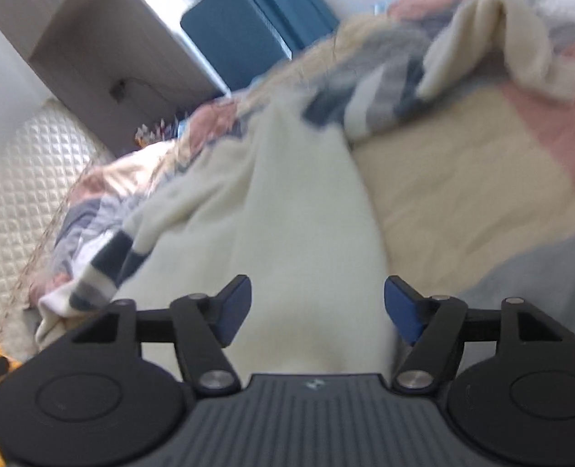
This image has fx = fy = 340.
- range to the surface at (319,233) (centimeters): 31
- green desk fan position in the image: no green desk fan in view
- camera-to-quilt at (517,175) distance (centimeters): 21
